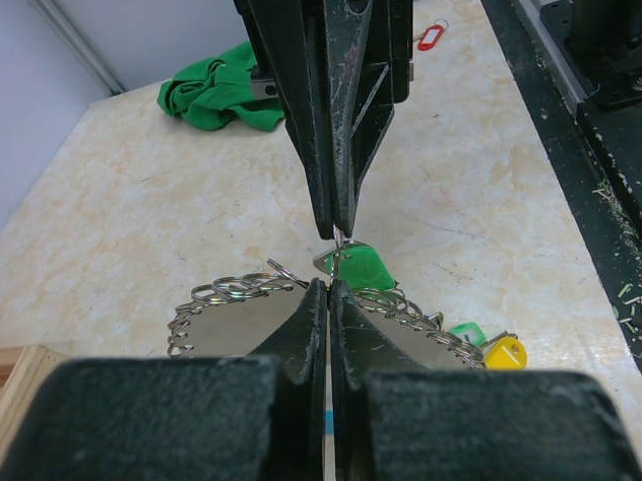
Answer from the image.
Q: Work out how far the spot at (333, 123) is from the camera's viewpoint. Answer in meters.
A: ~0.14 meters
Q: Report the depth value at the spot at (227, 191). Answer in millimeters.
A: ~458 millimeters
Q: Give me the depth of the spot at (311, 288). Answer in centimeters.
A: ~13 centimeters
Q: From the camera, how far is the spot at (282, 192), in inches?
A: ~17 inches
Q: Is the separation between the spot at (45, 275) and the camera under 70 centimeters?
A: yes
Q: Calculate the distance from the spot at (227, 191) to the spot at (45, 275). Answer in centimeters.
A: ~24 centimeters
